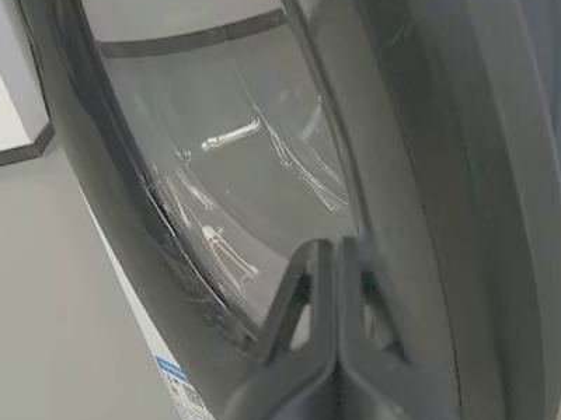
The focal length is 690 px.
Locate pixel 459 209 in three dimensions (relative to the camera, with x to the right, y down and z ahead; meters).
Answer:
(0.035, 0.000, 0.134)

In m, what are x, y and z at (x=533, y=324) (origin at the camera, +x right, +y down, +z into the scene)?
(0.054, 0.024, 0.148)

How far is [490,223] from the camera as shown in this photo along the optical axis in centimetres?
13.6

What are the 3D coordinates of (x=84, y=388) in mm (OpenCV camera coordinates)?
(-240, 219, 883)

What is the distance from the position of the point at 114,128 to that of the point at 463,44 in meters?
0.388

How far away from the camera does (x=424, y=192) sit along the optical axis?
5.30 inches

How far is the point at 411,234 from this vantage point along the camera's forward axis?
0.472ft

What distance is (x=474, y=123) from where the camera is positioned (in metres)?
0.127

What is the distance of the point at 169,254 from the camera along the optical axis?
48.7cm

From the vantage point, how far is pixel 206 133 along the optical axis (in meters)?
0.459

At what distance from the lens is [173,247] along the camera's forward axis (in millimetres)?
485

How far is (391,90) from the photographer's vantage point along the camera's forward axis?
12.7cm

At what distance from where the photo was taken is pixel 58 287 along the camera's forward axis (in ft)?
3.618

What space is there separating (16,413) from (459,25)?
87.5 cm
